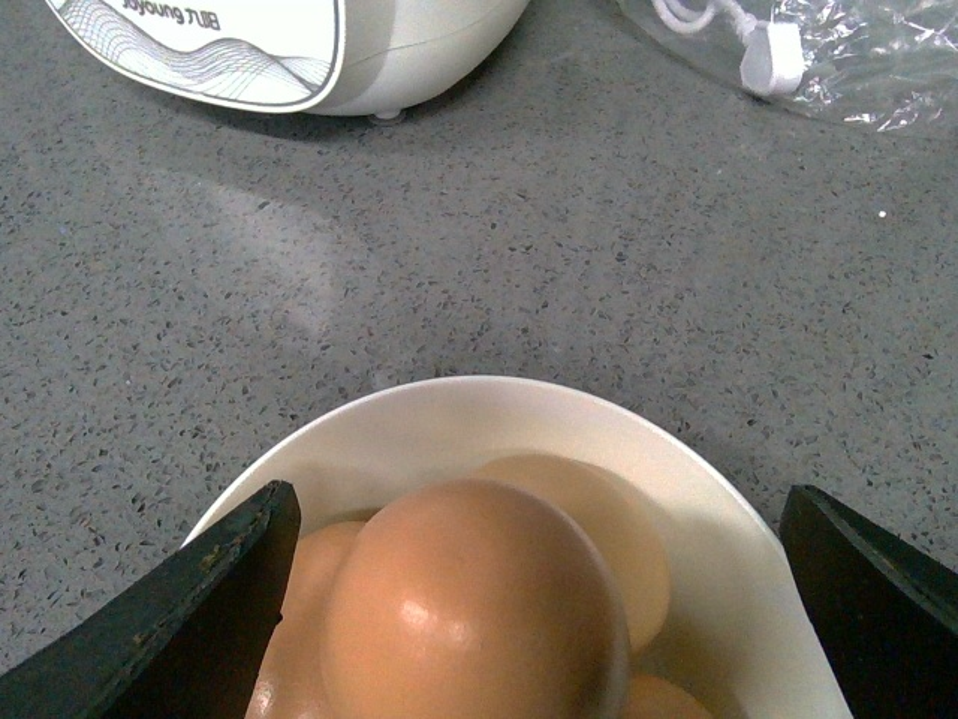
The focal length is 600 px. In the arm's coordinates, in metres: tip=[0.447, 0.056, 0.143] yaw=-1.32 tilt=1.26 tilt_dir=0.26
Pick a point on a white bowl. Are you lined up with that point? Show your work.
White bowl: pixel (737, 643)
Going straight down, the gripper lands at: (513, 627)
Offset right in the image ≈ 0.041 m
Offset up in the image ≈ -0.014 m
Image right, in the arm's axes = (cos(yaw), sin(yaw)) = (cos(-1.32), sin(-1.32)) = (0.248, -0.969)
Image up, in the arm's axes = (-sin(yaw), cos(yaw)) = (0.969, 0.248)
Move = offset right × image right + offset up × image up = 0.041 × (0.248, -0.969) + (-0.014) × (0.969, 0.248) = (-0.003, -0.043) m
Goal = tip + move = (0.447, 0.056) + (-0.003, -0.043) = (0.444, 0.013) m
Distance to move = √((-0.003)² + (-0.043)²) = 0.043 m
Lined up (within 0.02 m)? 0.043 ≥ 0.02, so no
